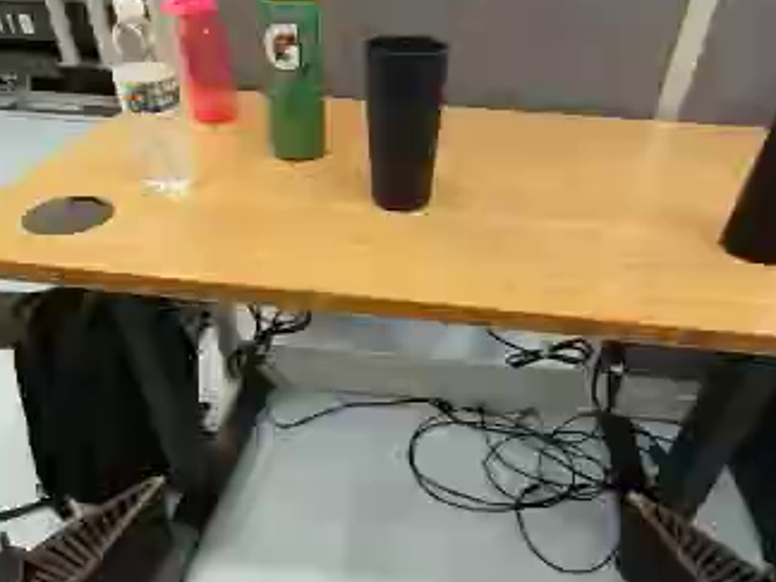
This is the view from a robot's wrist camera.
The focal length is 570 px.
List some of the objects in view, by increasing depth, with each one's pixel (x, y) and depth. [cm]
- black tumbler: [405, 75]; 55.2 cm
- black backpack: [87, 415]; 104.3 cm
- black cable: [530, 463]; 126.9 cm

